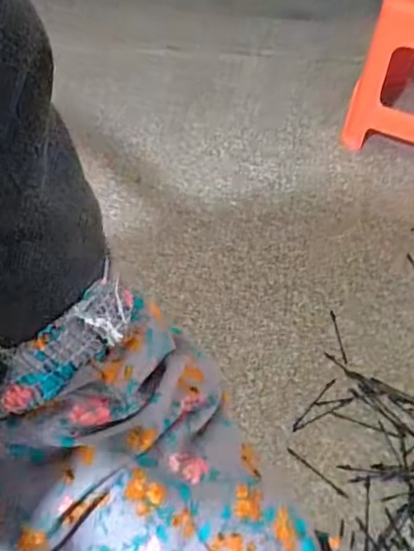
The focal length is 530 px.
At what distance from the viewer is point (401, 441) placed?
0.805 metres

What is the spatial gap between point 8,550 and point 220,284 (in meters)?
0.858

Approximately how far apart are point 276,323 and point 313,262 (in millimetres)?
173

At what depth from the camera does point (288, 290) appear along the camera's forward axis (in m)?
1.034

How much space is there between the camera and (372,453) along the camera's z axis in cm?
79.6

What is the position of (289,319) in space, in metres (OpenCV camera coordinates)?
(0.156, 0.084, 0.986)

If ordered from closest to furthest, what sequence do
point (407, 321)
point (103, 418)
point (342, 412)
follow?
point (103, 418) → point (342, 412) → point (407, 321)

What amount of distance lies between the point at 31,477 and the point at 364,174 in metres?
1.153

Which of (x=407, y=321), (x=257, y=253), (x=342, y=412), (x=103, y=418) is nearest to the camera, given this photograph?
(x=103, y=418)

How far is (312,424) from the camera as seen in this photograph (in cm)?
84.0

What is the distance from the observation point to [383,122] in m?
1.277

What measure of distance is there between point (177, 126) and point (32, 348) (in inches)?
50.29

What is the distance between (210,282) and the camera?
1.055 metres

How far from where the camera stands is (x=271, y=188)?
1.229 metres

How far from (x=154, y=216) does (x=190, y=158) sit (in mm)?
219

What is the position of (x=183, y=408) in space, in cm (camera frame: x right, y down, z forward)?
(-1.1, 5.9, 23.0)

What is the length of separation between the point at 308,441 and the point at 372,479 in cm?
11.1

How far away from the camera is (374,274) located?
1.041 m

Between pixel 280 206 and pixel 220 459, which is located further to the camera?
pixel 280 206

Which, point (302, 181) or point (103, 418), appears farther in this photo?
point (302, 181)

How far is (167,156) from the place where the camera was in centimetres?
131.7

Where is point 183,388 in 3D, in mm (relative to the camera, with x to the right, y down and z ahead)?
(-10, 51, 232)
